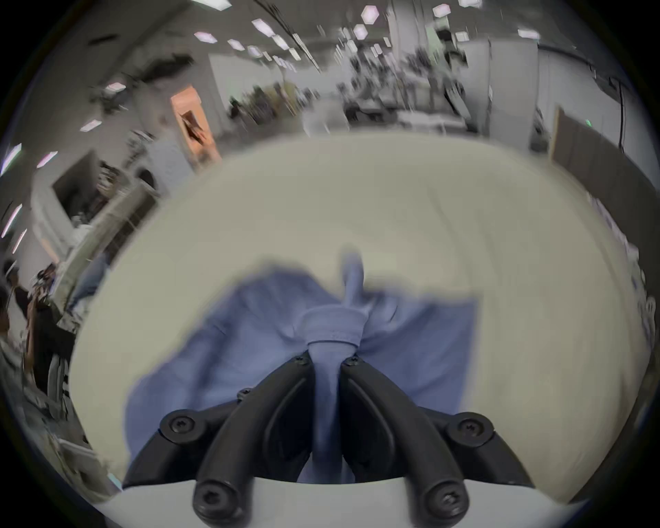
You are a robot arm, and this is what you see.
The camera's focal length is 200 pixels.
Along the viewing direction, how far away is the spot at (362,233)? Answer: I'd estimate 24.6 centimeters.
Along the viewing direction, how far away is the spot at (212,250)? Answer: I'd estimate 27.7 centimeters.
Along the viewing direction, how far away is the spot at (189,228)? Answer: I'd estimate 34.3 centimeters.
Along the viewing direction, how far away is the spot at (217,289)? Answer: I'd estimate 22.6 centimeters.
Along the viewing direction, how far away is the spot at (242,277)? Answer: I'd estimate 23.1 centimeters.
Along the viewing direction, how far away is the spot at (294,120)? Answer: I'd estimate 386.4 centimeters.
